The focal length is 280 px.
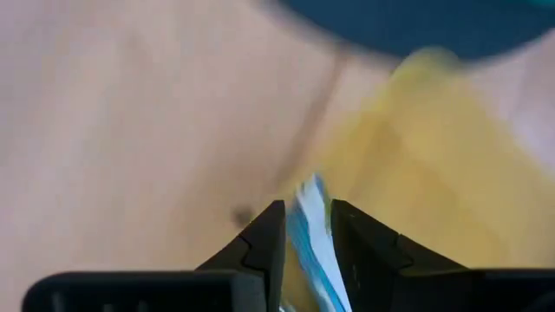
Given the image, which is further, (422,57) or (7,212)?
(422,57)

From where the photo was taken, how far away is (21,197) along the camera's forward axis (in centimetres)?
14.8

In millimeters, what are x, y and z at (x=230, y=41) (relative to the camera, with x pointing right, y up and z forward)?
(-29, 70, 165)

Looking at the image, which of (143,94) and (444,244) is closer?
(143,94)

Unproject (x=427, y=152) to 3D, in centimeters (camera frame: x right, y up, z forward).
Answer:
(10.0, 0.4, 19.0)

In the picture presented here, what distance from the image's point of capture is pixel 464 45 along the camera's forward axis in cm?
19.3

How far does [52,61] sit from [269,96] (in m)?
0.118

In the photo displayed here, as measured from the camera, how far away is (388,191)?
186 mm

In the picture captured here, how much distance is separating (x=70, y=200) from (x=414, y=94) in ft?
0.715

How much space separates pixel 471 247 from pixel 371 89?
134mm

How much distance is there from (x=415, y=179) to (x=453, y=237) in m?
0.051

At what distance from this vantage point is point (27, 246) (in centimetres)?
14.9

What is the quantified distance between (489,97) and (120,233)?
0.846 feet

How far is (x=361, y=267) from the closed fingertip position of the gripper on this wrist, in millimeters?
37

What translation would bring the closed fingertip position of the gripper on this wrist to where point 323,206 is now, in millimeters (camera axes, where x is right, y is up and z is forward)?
(17, -11, 66)

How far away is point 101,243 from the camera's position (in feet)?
0.511

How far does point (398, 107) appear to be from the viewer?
0.186m

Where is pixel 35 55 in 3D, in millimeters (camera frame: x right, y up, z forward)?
(-130, 55, 147)

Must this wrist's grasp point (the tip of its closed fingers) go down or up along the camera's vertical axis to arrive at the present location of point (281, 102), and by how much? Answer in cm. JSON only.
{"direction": "up", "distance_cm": 5.3}

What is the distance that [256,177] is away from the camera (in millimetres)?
170

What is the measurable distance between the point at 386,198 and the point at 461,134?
72 millimetres

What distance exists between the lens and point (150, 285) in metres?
0.036

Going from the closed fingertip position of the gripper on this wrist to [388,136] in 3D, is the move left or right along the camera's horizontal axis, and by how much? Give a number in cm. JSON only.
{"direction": "right", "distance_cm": 6.2}

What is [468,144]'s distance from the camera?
0.196 metres

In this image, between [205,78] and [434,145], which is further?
[434,145]
